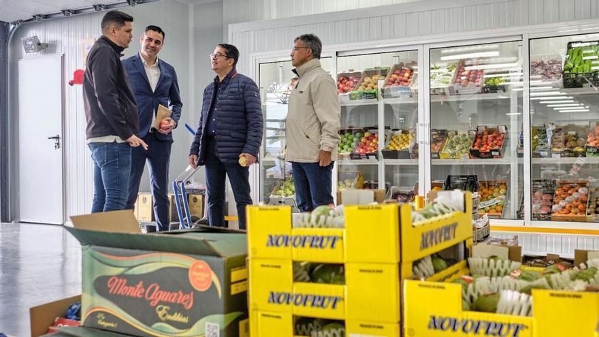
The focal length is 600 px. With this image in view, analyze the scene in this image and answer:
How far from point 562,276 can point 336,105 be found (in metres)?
2.62

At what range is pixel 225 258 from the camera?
1.60 metres

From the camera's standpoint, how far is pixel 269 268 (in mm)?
1564

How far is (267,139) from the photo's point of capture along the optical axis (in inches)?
257

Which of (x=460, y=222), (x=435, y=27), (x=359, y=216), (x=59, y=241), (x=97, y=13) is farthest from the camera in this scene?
(x=97, y=13)

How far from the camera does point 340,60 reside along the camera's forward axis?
6.21 m

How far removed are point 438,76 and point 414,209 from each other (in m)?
3.65

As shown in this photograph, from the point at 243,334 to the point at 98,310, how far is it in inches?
20.1

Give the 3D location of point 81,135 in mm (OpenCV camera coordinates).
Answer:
(-3032, -454, 8352)

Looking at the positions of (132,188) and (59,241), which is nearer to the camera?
(132,188)

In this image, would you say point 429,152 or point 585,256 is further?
point 429,152

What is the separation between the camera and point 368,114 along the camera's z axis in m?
6.34

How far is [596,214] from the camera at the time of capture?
4.99 meters

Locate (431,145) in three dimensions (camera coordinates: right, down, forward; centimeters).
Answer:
(125, -22, 566)

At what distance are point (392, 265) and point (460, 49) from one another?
180 inches

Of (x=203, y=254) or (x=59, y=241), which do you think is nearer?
(x=203, y=254)

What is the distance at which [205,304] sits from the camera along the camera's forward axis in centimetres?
161

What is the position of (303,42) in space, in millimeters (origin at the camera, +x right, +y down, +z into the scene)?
(31, -873, 4164)

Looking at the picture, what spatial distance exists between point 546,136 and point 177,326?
4448mm

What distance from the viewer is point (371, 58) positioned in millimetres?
6266

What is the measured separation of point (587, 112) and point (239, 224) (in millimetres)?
3297

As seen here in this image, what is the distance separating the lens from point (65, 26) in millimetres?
8625

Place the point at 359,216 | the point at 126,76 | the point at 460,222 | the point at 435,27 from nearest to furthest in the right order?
the point at 359,216 → the point at 460,222 → the point at 126,76 → the point at 435,27
